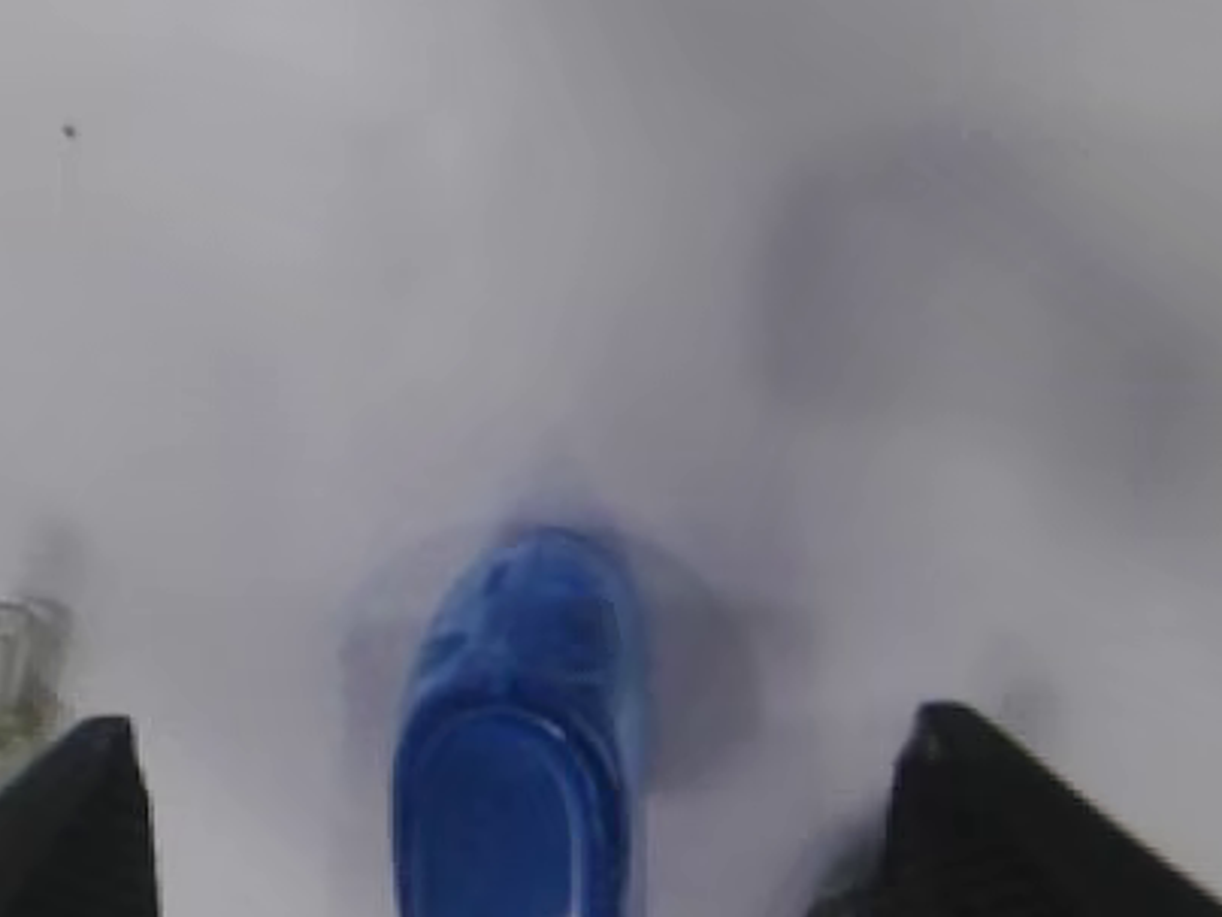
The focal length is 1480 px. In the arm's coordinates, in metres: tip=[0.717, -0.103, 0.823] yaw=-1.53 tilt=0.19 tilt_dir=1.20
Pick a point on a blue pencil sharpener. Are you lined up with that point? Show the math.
Blue pencil sharpener: pixel (524, 812)
Spot straight below the gripper: (510, 754)
Offset right in the picture ≈ 0.002 m
Offset up in the picture ≈ 0.000 m
Picture right, in the arm's axes = (cos(yaw), sin(yaw)) = (cos(-1.53), sin(-1.53)) = (0.041, -0.999)
Picture up, in the arm's axes = (-sin(yaw), cos(yaw)) = (0.999, 0.041)
Move = offset right × picture right + offset up × picture up = 0.002 × (0.041, -0.999) + 0.000 × (0.999, 0.041) = (0.000, -0.002) m
Target = tip + move = (0.717, -0.103) + (0.000, -0.002) = (0.717, -0.105) m
Distance to move = √(0.000² + (-0.002)²) = 0.002 m
Lined up (within 0.02 m)? 0.002 < 0.02, so yes
